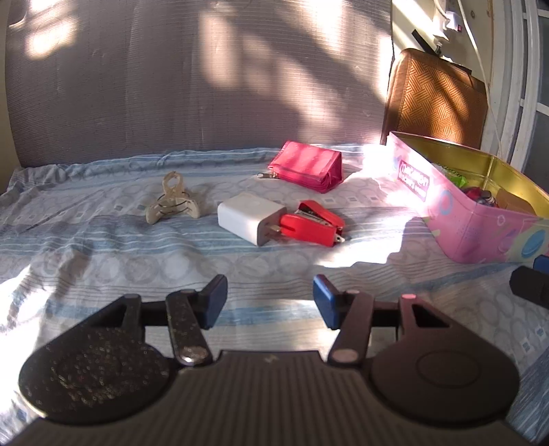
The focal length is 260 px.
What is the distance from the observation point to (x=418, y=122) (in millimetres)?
416

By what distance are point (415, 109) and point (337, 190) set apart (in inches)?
10.47

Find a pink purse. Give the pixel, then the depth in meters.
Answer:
(308,166), 0.338 meters

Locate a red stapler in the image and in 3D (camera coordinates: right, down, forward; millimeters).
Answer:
(312, 223), at (38, 1, 226)

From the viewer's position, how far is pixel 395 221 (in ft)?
0.88

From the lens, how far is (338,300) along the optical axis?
0.336 feet

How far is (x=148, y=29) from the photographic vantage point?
0.27 m

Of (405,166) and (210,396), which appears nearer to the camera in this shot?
(210,396)

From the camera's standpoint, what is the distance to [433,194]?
0.25 meters

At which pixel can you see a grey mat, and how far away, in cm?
(192, 75), 33.2 cm

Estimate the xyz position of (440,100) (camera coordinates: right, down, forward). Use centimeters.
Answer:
(34.2, -24.5, 38.7)

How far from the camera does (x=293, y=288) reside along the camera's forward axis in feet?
0.60

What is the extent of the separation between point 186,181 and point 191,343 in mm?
301

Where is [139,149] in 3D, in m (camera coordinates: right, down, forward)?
(-0.219, -0.122, 0.378)

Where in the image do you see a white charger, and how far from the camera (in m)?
[248,218], 0.221 m

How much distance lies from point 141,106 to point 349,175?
345mm

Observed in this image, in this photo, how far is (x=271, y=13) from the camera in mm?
292

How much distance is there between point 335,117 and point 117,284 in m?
0.40

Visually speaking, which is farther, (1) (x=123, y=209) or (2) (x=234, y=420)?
(1) (x=123, y=209)

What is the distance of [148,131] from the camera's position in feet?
1.20
